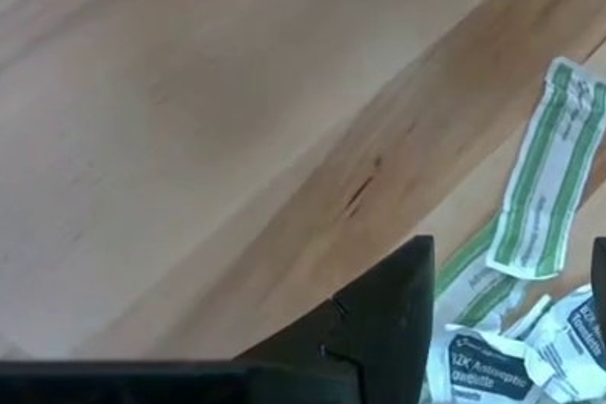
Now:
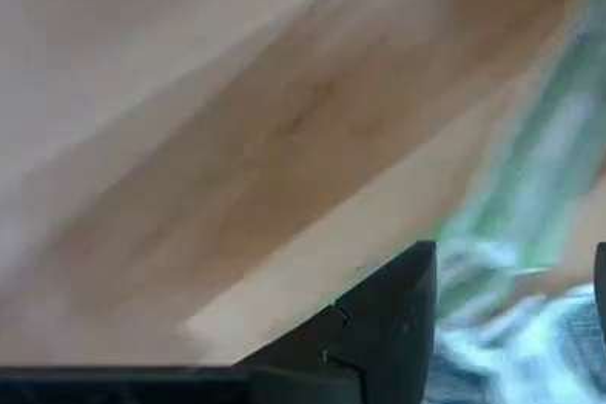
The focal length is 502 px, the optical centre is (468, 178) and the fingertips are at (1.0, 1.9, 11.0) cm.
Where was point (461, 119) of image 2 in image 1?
[477, 168]
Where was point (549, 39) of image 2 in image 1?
[534, 103]
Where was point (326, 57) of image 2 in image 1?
[376, 142]
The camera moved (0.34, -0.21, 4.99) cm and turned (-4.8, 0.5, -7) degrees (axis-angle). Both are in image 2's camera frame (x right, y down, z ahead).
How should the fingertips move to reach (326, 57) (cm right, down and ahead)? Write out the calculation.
In image 1: (376, 142)
Lens distortion: small
Without the rotation = (376, 142) rotated by (4.8, -0.5, 7) degrees = (378, 88)
Shift in x = 378 - 326 = 52 px
Pixels from centre = 378 - 468 = -90 px
Depth = (focal length * move right - pixels from centre * move ahead) / shift = (502 * 0.34 - (-90) * 4.99) / 52 = (170.68 - (-449.1)) / 52 = 619.78 / 52 = 11.9 cm
Right of the camera = (x - centre x) * depth / focal length = (326 - 468) * 11.9 / 502 = -3.4 cm
Down from the camera = (y - centre y) * depth / focal length = (57 - 178) * 11.9 / 502 = -2.9 cm
Offset = (right, down, depth) - fingertips = (-3.4, -2.9, 11.9) - (1.0, 1.9, 11.0) = (-4.4, -4.8, 0.9) cm
Between the fingers? no
